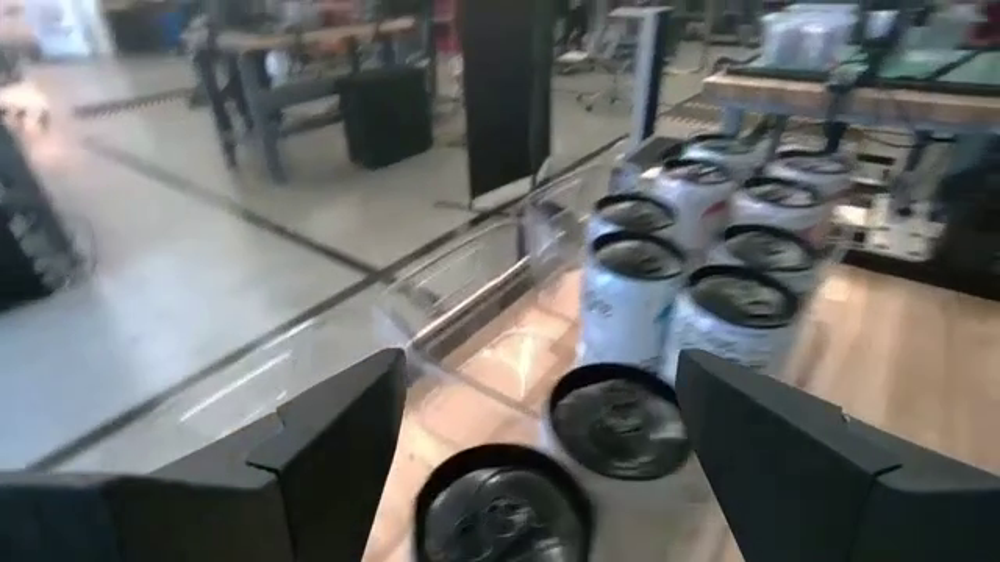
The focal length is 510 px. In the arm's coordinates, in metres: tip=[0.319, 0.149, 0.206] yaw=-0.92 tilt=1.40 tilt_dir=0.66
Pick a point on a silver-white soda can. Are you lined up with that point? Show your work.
Silver-white soda can: pixel (758, 247)
Where the gripper would land if lowered straight down: below the image
Error right in the image ≈ 0.127 m
Error up in the image ≈ 0.165 m
Image right, in the arm's axes = (cos(yaw), sin(yaw)) = (cos(-0.92), sin(-0.92)) = (0.606, -0.796)
Image up, in the arm's axes = (-sin(yaw), cos(yaw)) = (0.796, 0.606)
Move = error right × image right + error up × image up = 0.127 × (0.606, -0.796) + 0.165 × (0.796, 0.606) = (0.208, -0.001) m
Goal = tip + move = (0.319, 0.149) + (0.208, -0.001) = (0.527, 0.148) m
Length of the move = √(0.208² + (-0.001)²) = 0.208 m
Lined up (within 0.02 m)? 0.208 ≥ 0.02, so no
